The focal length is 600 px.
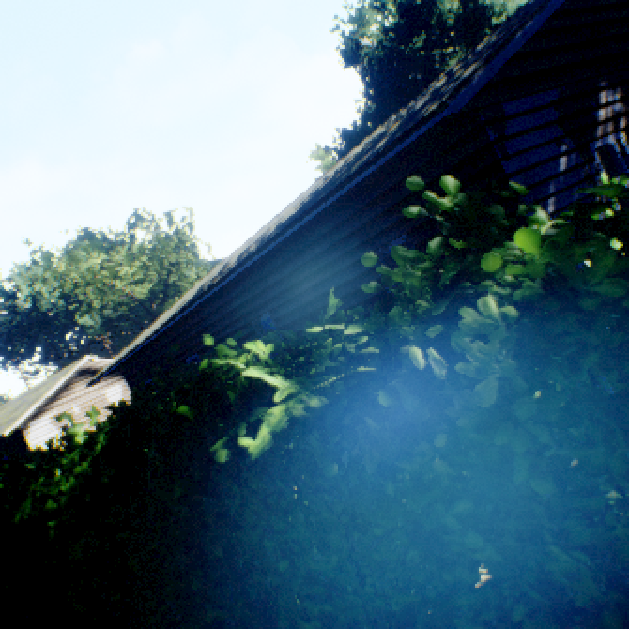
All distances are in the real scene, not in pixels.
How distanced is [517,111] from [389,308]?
6550mm

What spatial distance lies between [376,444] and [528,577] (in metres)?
0.74

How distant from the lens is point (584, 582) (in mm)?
1983

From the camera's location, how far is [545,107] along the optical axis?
846cm

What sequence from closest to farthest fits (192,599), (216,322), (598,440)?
(598,440), (192,599), (216,322)

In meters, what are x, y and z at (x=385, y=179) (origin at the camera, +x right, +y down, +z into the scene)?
(1.13, -2.08, 9.36)

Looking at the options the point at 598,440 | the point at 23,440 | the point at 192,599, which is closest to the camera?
the point at 598,440

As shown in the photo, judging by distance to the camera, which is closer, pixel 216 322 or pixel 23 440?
pixel 216 322

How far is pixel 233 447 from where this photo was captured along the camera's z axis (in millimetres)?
3108

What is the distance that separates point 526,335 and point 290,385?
1.19 meters

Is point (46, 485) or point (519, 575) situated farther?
point (46, 485)

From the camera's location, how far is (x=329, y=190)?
28.5ft

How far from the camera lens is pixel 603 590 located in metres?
1.95

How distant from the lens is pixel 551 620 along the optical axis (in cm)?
241

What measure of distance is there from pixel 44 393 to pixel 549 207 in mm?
31735

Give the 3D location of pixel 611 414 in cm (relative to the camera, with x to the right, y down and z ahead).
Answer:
(83, 28, 162)

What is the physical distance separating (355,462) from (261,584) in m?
1.53

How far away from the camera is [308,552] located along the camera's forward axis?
3.15 metres

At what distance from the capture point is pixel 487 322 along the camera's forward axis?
1.84 meters

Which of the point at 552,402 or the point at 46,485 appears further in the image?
the point at 46,485

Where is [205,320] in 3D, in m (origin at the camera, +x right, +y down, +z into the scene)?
(-2.91, 0.19, 16.48)

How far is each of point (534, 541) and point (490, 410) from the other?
0.62 m

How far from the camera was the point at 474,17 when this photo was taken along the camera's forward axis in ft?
214
